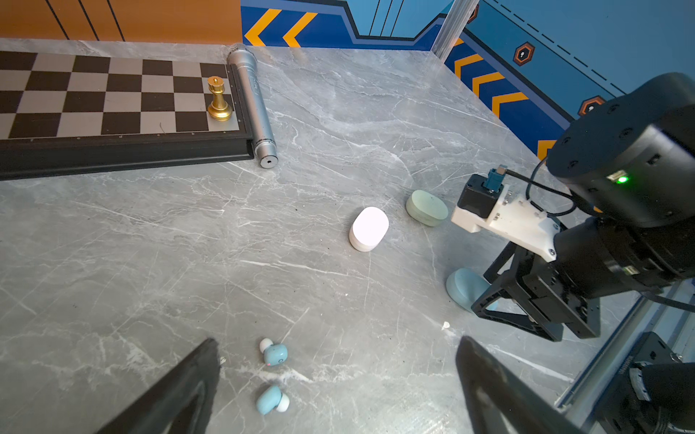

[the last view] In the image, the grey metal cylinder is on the left.
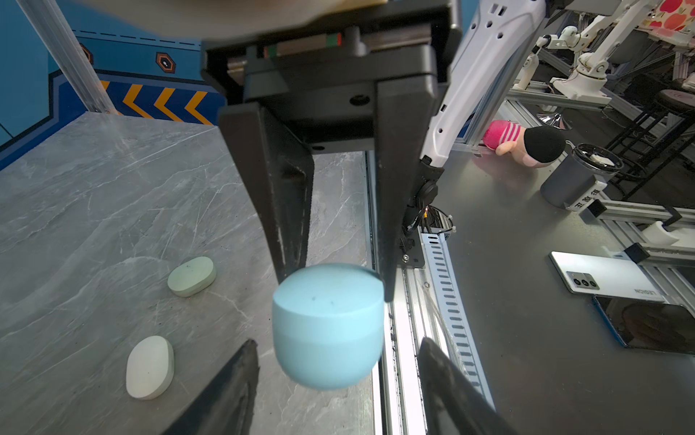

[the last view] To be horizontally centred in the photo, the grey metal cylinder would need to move left.
